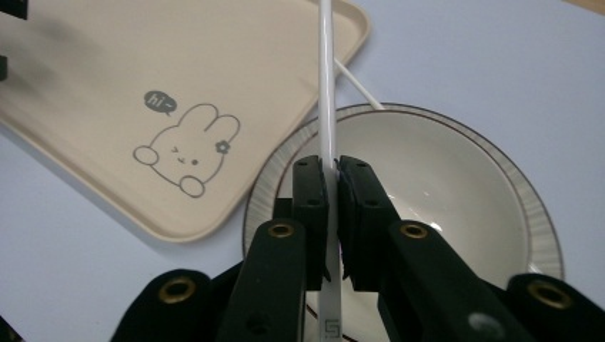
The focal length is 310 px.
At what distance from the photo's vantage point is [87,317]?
190 millimetres

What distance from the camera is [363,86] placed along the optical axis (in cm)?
26.7

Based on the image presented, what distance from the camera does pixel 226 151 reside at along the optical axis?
23.5cm

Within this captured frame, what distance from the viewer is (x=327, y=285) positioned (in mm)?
93

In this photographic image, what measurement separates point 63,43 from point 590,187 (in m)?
0.460

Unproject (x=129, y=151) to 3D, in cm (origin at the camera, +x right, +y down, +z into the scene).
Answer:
(-13.3, -1.6, 23.7)

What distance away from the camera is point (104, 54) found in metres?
0.281

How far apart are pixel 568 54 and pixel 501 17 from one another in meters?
0.069

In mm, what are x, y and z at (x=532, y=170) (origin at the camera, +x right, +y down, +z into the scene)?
(177, -1, 235)

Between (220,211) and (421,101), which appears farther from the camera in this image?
(421,101)

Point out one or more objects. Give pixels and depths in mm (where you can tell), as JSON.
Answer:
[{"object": "white chopstick", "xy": [327, 86]}, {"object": "bowl", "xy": [464, 193], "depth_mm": 174}]

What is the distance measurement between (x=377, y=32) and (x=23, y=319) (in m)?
0.347

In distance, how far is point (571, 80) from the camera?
10.71 inches

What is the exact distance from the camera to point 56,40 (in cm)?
28.8

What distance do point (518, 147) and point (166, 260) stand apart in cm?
27.6

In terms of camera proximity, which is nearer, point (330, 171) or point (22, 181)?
point (330, 171)

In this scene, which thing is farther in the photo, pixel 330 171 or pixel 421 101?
pixel 421 101

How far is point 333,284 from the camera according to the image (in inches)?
3.66
